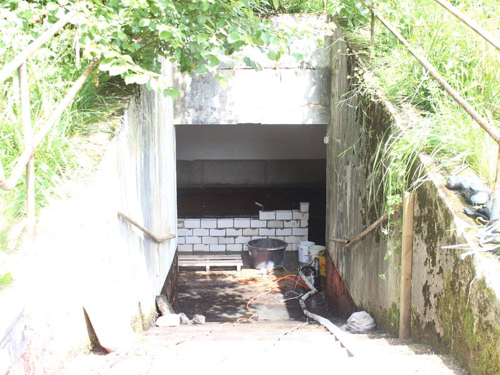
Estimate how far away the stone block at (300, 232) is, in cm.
896.9
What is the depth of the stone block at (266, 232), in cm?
889.1
